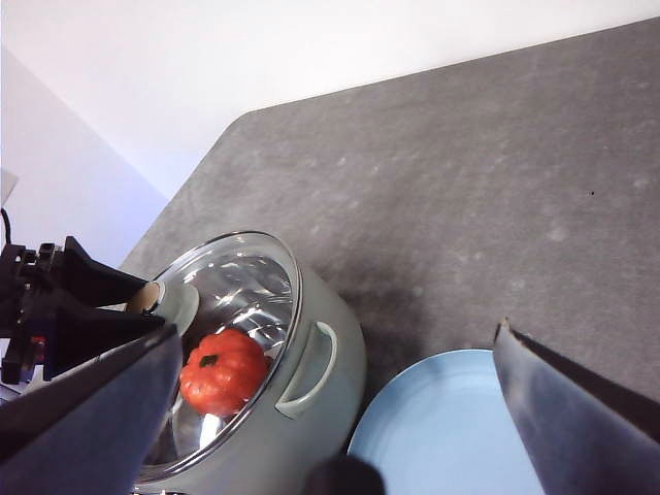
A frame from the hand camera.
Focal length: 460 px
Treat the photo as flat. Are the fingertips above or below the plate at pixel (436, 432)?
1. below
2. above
2

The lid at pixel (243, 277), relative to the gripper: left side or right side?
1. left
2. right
1

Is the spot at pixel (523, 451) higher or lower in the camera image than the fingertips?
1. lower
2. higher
1

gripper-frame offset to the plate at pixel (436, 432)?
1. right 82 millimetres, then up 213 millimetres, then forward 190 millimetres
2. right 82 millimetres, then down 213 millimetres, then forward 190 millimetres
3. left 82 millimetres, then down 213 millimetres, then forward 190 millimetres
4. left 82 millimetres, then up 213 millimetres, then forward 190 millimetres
2

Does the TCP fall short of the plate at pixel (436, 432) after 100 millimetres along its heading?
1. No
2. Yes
2

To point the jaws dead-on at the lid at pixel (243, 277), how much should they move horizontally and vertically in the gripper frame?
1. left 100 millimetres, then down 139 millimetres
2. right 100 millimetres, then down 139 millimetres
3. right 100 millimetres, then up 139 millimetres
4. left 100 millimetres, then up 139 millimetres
1

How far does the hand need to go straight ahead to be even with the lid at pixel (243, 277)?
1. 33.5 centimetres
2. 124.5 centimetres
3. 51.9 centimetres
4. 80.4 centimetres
1

